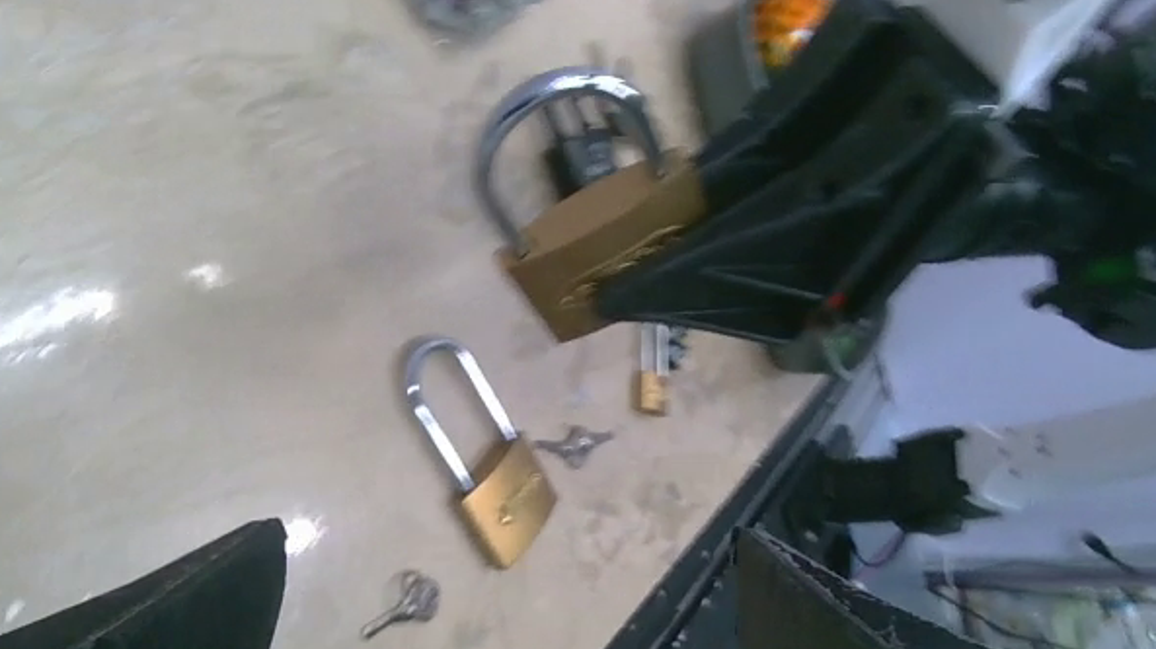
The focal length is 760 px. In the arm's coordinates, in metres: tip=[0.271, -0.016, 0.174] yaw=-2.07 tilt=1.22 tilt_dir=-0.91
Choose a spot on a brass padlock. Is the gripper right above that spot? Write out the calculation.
Brass padlock: pixel (507, 497)
Where the gripper would land: (159, 549)
Gap right in the picture ≈ 0.161 m
Gap up in the picture ≈ 0.028 m
Picture right, in the arm's axes = (cos(yaw), sin(yaw)) = (cos(-2.07), sin(-2.07)) = (-0.479, -0.878)
Picture up, in the arm's axes = (-sin(yaw), cos(yaw)) = (0.878, -0.479)
Move = gap right × picture right + gap up × picture up = 0.161 × (-0.479, -0.878) + 0.028 × (0.878, -0.479) = (-0.053, -0.155) m
Target = tip + move = (0.271, -0.016) + (-0.053, -0.155) = (0.218, -0.171) m
Length of the move = √((-0.053)² + (-0.155)²) = 0.164 m
Lined up (within 0.02 m)? 0.164 ≥ 0.02, so no
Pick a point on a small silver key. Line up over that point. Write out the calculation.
Small silver key: pixel (422, 593)
Where the gripper would land: (159, 549)
Gap right in the picture ≈ 0.120 m
Gap up in the picture ≈ -0.018 m
Picture right, in the arm's axes = (cos(yaw), sin(yaw)) = (cos(-2.07), sin(-2.07)) = (-0.479, -0.878)
Picture up, in the arm's axes = (-sin(yaw), cos(yaw)) = (0.878, -0.479)
Move = gap right × picture right + gap up × picture up = 0.120 × (-0.479, -0.878) + (-0.018) × (0.878, -0.479) = (-0.073, -0.097) m
Target = tip + move = (0.271, -0.016) + (-0.073, -0.097) = (0.198, -0.113) m
Length of the move = √((-0.073)² + (-0.097)²) = 0.121 m
Lined up to begin with (within 0.02 m)? 0.121 ≥ 0.02, so no
